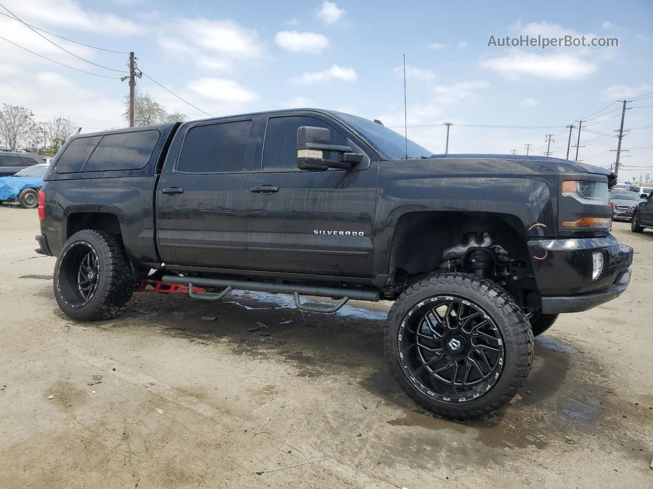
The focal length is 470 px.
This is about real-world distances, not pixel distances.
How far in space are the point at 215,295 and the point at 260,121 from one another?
1538 mm

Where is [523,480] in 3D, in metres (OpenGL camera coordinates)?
(0.95, -1.14, -2.27)

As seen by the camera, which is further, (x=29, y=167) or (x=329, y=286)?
(x=29, y=167)

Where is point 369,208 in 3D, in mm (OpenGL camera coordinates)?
(304, 258, -3330)

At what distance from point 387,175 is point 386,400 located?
4.99 feet

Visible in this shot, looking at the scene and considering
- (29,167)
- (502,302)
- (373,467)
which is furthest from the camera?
(29,167)

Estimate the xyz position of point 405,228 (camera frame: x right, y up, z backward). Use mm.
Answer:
(550, 109, -3289)

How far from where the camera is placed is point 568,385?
3.49 metres

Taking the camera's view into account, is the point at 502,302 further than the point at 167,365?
No

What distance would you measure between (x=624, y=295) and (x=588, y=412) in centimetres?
398

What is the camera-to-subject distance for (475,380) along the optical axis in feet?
9.90

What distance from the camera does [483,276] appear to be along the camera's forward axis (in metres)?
3.24

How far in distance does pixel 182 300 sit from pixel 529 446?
439 centimetres

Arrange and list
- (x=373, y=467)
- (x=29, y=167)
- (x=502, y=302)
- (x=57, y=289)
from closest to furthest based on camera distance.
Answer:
1. (x=373, y=467)
2. (x=502, y=302)
3. (x=57, y=289)
4. (x=29, y=167)

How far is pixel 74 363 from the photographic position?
3.60 meters

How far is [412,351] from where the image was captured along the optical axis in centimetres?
311

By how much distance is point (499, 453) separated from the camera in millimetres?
2520

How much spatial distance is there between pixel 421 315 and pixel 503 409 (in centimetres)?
81

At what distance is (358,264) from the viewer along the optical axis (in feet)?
11.2

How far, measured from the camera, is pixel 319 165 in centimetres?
326

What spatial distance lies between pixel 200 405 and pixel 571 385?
104 inches

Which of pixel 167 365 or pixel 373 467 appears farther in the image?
pixel 167 365

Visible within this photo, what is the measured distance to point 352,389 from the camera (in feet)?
10.7
